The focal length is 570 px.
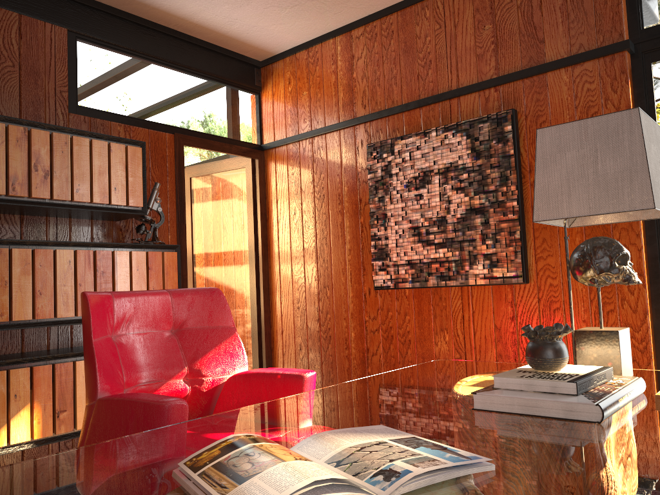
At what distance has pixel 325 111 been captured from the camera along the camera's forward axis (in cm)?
372

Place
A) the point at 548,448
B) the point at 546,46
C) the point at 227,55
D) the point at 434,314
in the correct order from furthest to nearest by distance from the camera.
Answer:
the point at 227,55 → the point at 434,314 → the point at 546,46 → the point at 548,448

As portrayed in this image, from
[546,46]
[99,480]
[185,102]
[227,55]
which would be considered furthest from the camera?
[227,55]

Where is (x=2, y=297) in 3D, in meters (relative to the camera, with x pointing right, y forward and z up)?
(-1.38, 2.41, -0.21)

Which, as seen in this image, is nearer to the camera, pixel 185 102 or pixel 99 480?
pixel 99 480

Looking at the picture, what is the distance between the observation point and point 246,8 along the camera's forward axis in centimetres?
333

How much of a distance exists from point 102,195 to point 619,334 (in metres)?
2.31

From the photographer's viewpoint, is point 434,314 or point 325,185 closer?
point 434,314

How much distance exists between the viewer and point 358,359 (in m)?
3.49

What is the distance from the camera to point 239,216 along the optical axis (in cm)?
412

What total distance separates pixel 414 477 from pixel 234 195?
3.50 m

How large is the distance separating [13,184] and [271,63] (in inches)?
83.0

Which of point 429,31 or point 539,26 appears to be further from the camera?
point 429,31

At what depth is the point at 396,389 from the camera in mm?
1614

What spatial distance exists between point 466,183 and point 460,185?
0.04m

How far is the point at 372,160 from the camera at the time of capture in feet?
11.1

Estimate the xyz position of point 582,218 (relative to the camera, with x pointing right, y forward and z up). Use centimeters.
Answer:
(82, 186, 9)

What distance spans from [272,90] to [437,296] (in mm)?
1928

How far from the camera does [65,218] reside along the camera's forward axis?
117 inches

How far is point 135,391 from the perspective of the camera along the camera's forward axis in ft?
6.48

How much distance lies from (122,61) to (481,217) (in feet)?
7.27

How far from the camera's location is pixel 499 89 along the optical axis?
9.66 ft

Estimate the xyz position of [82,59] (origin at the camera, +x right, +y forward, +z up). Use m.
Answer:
(-1.35, 3.13, 1.03)
